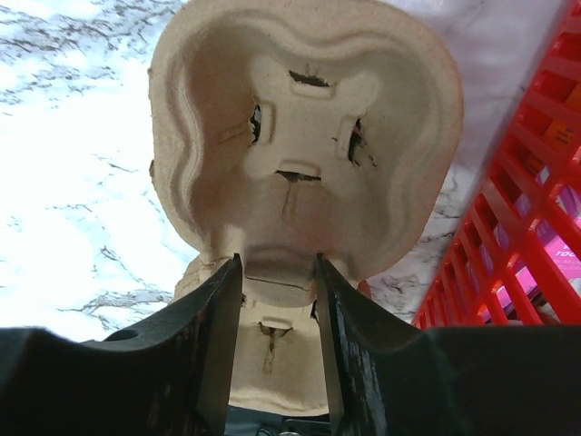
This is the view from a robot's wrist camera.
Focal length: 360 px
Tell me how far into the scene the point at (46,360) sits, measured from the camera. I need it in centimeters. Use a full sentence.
The camera is separated from the point at (46,360) by 4 cm.
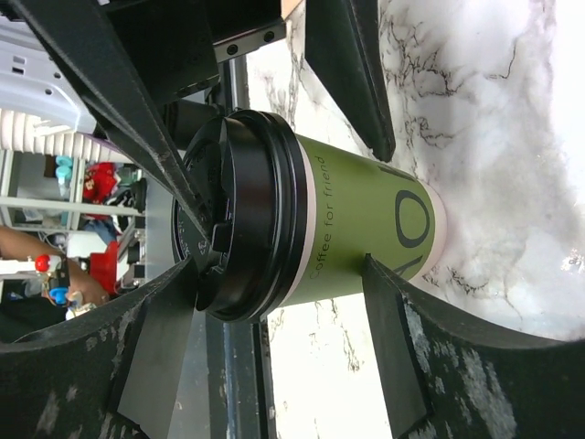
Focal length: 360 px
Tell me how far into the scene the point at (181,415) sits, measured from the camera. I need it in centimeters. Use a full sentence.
The camera is separated from the point at (181,415) by 53 cm.
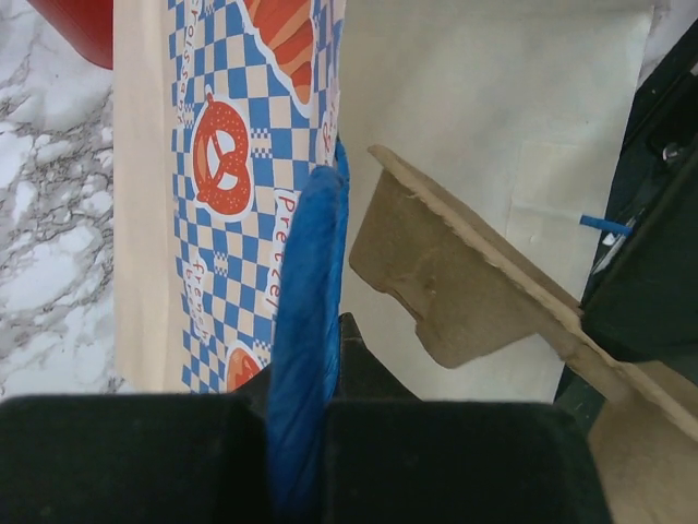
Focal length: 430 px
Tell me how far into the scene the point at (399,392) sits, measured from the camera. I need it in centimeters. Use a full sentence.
The camera is separated from the point at (399,392) by 8 cm.
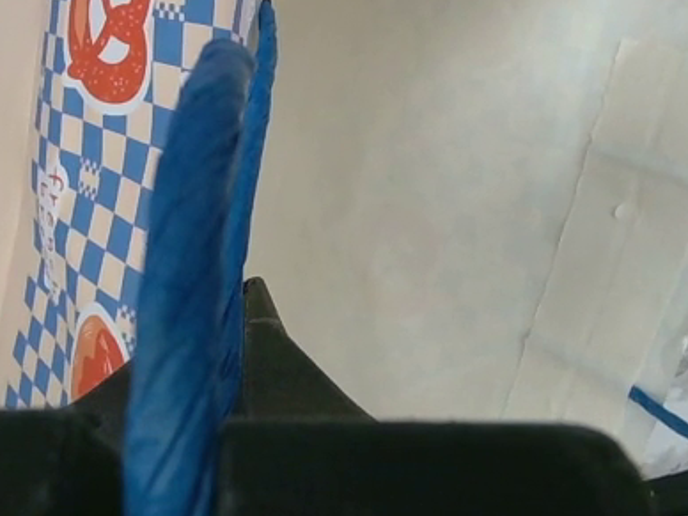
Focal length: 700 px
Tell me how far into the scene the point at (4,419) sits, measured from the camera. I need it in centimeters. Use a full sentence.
The camera is separated from the point at (4,419) by 3 cm.
